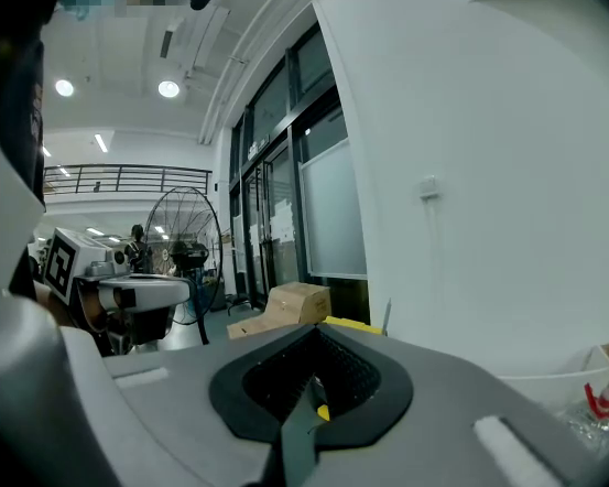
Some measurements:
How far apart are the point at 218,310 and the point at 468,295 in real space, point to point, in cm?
Looks like 388.7 cm.
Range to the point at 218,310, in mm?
Around 3214 mm.
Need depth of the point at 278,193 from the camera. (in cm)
I'd estimate 224.5 cm.
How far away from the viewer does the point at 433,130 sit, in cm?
It's roughly 56.2 cm from the lens.
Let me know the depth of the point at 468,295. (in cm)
It's roughly 50.2 cm from the lens.
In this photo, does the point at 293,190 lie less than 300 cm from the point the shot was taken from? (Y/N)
Y
